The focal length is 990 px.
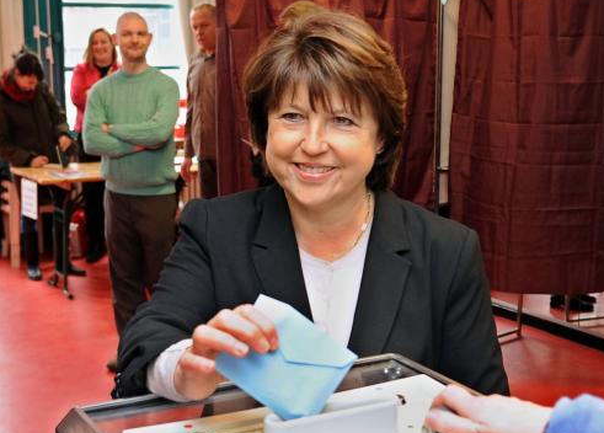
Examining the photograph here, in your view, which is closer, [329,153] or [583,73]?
[329,153]

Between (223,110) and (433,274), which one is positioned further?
(223,110)

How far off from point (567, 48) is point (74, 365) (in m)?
2.72

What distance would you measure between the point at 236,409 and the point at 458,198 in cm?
350

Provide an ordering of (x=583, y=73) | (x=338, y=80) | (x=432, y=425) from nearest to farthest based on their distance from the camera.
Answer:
(x=432, y=425) → (x=338, y=80) → (x=583, y=73)

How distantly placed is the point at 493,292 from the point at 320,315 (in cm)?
362

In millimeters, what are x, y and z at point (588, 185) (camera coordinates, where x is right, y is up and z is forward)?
(1252, 137, 4301)

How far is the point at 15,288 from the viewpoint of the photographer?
6.36 metres

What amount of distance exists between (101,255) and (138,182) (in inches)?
102

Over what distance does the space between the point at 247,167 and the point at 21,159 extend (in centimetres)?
244

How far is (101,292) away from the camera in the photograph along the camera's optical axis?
6285 mm

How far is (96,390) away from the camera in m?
4.47

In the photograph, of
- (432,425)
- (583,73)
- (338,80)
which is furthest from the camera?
(583,73)

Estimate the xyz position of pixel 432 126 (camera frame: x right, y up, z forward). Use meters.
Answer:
(0.62, 0.43, 4.75)

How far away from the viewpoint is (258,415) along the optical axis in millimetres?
1171

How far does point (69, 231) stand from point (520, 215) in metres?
3.37

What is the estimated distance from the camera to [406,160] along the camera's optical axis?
15.4 feet

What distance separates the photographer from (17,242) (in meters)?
6.90

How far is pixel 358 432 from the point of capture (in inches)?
43.9

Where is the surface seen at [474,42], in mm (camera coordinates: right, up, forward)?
(775, 783, 4463)

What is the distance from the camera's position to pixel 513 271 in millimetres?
4360

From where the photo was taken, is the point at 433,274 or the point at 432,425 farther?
the point at 433,274

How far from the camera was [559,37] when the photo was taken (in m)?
4.23
